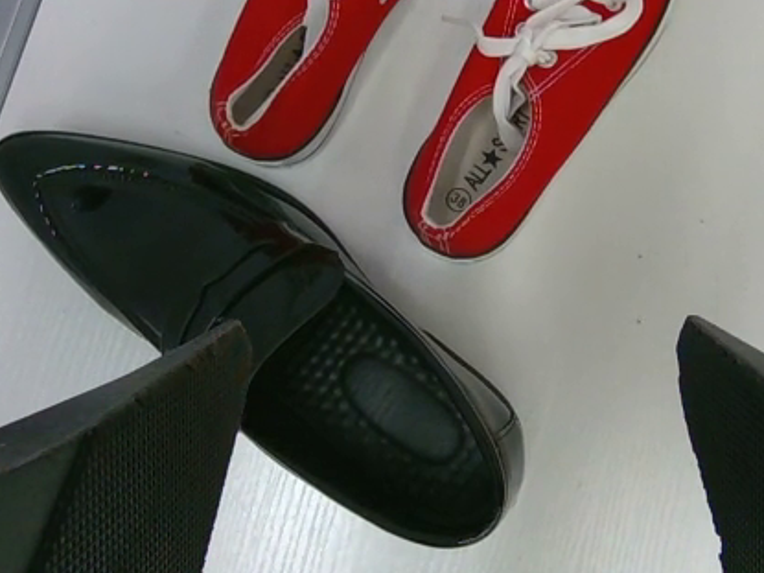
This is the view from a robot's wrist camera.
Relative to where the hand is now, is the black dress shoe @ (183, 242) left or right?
Left.
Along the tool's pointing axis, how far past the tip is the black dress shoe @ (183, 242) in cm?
Around 13.2 centimetres.
